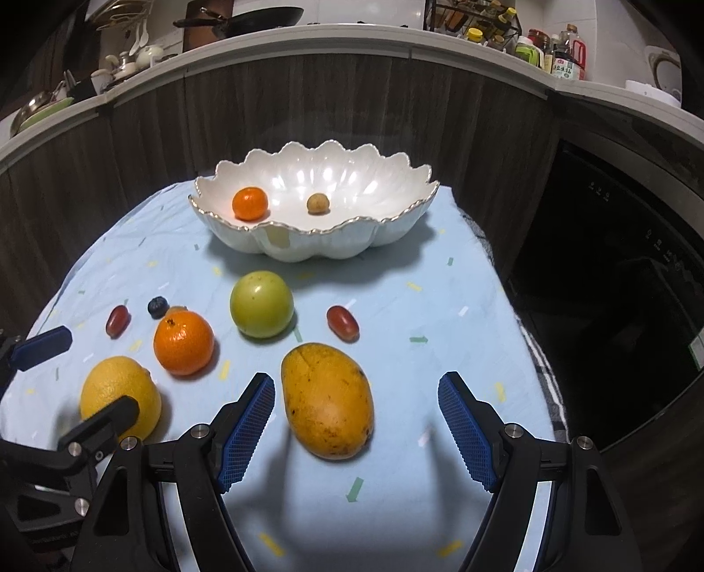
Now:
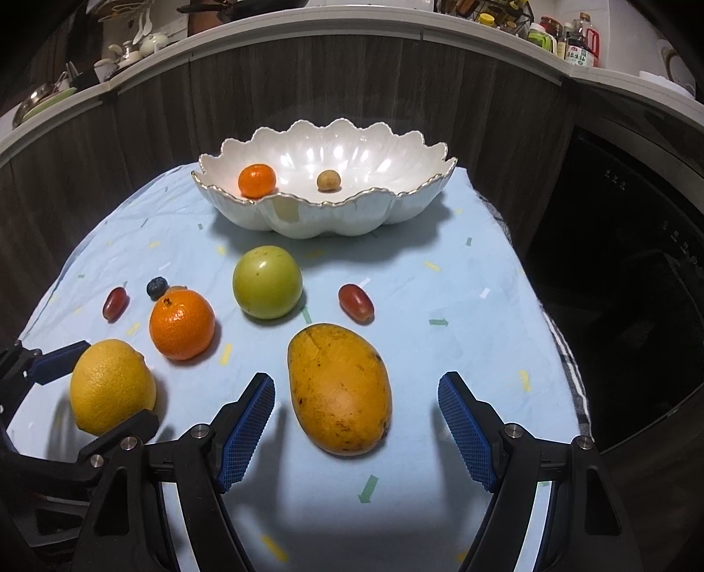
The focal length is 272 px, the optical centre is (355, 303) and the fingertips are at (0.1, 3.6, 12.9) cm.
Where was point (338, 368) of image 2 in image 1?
[325, 382]
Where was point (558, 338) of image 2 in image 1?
[535, 351]
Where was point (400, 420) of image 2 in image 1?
[382, 428]
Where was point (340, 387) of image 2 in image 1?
[327, 399]
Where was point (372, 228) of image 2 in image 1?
[358, 251]
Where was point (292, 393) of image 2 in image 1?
[286, 404]
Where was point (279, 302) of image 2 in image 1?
[273, 323]
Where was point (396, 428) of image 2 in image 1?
[378, 435]
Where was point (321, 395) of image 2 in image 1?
[311, 406]
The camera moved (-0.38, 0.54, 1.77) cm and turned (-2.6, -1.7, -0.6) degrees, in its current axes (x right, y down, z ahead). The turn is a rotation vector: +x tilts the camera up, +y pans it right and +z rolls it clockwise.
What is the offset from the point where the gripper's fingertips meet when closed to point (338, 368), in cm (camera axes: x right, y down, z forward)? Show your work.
Same point in image 1: (325, 382)
Lens distortion: small
With the camera's turn undone = (325, 382) rotated by (2.6, 1.7, 0.6) degrees = (333, 368)
Shift in x = 333 - 338 = -5 px, too small to triangulate
Estimated depth ≈ 12.0 cm
Right of the camera = (x - centre x) * depth / focal length = (338 - 355) * 12.0 / 272 = -0.8 cm
Down from the camera = (y - centre y) * depth / focal length = (368 - 303) * 12.0 / 272 = 2.9 cm
Offset = (right, down, depth) - fingertips = (-0.8, 2.9, 12.0) - (0.1, 3.6, 12.9) = (-0.9, -0.7, -0.9) cm
Between the fingers? yes
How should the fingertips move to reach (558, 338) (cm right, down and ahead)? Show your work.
Same point in image 1: (535, 351)
Lens distortion: too large to triangulate
Estimated depth ≈ 17.8 cm
Right of the camera ≈ 16.8 cm
Down from the camera ≈ 2.9 cm
Offset = (right, down, depth) - fingertips = (16.8, 2.9, 17.8) - (0.1, 3.6, 12.9) = (16.7, -0.7, 4.9) cm
Between the fingers? no
